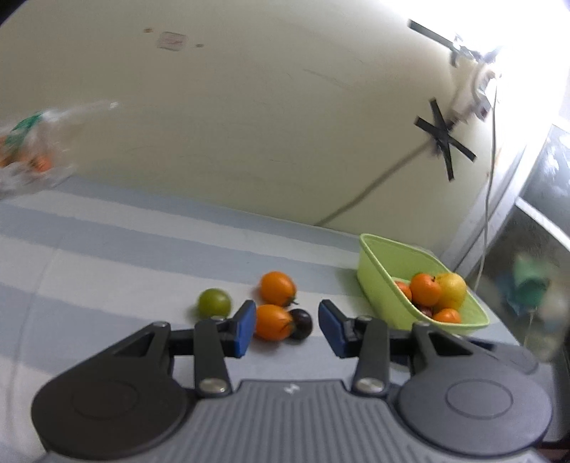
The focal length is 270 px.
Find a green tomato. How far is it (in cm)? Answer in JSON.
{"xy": [214, 301], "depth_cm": 18.8}
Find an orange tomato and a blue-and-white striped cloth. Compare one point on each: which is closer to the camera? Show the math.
Orange tomato: at (278, 288), depth: about 23.3 cm
Blue-and-white striped cloth: at (96, 263), depth: about 18.8 cm
Compare the depths: 18.8 < 23.3
Answer: blue-and-white striped cloth
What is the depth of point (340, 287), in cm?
31.2
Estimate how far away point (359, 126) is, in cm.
38.6
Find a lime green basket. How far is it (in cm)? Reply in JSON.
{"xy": [396, 266], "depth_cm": 38.3}
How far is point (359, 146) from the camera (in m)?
0.408
